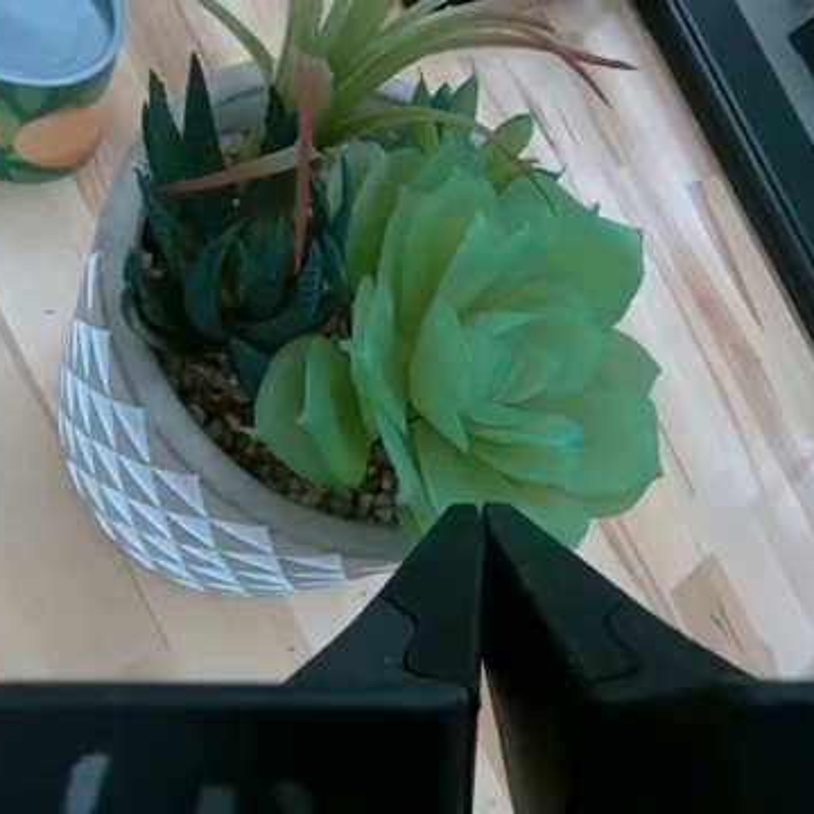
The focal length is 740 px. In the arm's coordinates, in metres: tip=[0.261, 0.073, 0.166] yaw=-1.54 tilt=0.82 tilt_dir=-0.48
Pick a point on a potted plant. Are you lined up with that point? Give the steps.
Potted plant: at (353, 365)
Going straight down, the gripper lands at: (271, 596)
Offset right in the picture ≈ -0.012 m (measured in the arm's xy plane; from this camera angle, the point appears right of the landing spot)
Offset up in the picture ≈ 0.033 m
Picture right, in the arm's axes = (cos(yaw), sin(yaw)) = (cos(-1.54), sin(-1.54)) = (0.031, -1.000)
Picture up, in the arm's axes = (-sin(yaw), cos(yaw)) = (1.000, 0.031)
Move = offset right × picture right + offset up × picture up = -0.012 × (0.031, -1.000) + 0.033 × (1.000, 0.031) = (0.033, 0.013) m
Goal = tip + move = (0.261, 0.073) + (0.033, 0.013) = (0.294, 0.086) m
Distance to move = √(0.033² + 0.013²) = 0.035 m
Lined up (within 0.02 m)? 0.035 ≥ 0.02, so no
